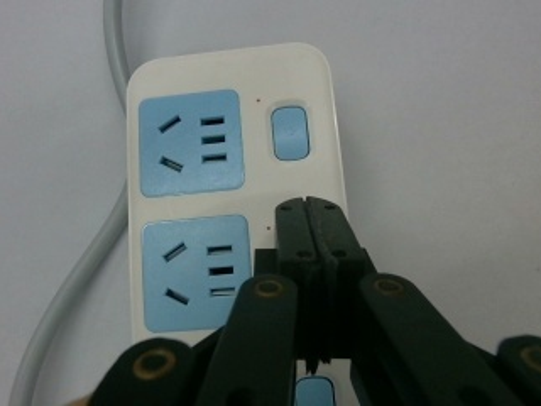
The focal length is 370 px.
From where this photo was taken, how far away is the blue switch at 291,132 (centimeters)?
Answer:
12.0 centimeters
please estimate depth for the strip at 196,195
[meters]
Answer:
0.118 meters
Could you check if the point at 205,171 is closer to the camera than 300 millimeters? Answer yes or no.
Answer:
yes
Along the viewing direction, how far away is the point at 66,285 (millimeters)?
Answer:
142 millimeters
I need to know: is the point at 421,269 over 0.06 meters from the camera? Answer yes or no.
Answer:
yes
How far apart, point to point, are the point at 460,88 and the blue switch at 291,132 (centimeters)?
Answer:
7.9 centimeters
